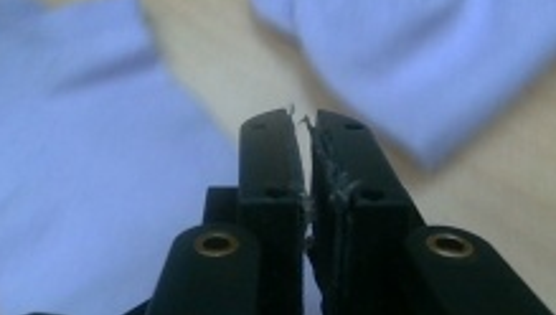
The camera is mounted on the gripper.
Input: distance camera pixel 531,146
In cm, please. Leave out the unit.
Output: 17
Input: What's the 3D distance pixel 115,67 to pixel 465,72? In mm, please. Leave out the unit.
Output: 110
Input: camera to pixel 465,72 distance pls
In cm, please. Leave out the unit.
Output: 17
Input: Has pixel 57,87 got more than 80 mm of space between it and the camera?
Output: Yes.
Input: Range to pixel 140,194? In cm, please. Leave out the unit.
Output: 16
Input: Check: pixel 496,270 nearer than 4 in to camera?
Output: Yes.
